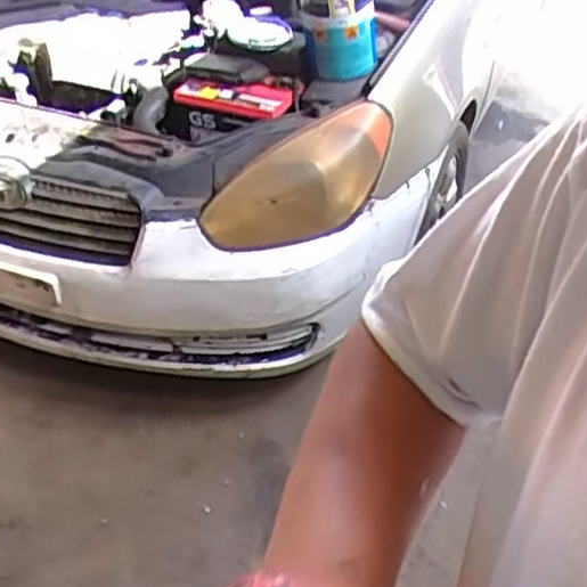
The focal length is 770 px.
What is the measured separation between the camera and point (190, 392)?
6.937 ft

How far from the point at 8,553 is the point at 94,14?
4.402 feet

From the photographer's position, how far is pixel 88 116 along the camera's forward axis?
1.781 m

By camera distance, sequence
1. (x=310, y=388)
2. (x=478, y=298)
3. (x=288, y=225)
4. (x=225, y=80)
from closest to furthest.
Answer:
(x=478, y=298), (x=288, y=225), (x=225, y=80), (x=310, y=388)

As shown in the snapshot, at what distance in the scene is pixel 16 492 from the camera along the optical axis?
1.830 meters

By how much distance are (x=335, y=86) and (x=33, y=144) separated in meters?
0.693

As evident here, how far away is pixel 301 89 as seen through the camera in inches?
69.50

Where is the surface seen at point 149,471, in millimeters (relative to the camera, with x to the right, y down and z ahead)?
(-358, 444, 1930)

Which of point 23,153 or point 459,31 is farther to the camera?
point 459,31

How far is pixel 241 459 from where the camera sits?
1926 mm

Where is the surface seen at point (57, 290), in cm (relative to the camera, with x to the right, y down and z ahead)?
(-52.8, -0.7, 174.7)

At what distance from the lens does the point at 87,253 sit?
1717 millimetres

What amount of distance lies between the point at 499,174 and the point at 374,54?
1452 mm

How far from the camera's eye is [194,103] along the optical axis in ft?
6.053

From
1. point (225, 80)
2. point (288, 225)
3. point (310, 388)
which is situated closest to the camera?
point (288, 225)

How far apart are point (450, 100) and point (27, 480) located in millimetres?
1369

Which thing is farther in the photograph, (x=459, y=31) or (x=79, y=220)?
(x=459, y=31)

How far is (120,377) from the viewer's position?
7.010 feet

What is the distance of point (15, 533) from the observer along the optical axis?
1.732 meters

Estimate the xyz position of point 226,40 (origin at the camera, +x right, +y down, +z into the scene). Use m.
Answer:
(-0.160, -0.603, 1.859)

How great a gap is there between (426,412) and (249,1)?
5.865 feet

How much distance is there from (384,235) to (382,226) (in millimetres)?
32

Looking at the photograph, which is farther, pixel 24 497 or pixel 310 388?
pixel 310 388
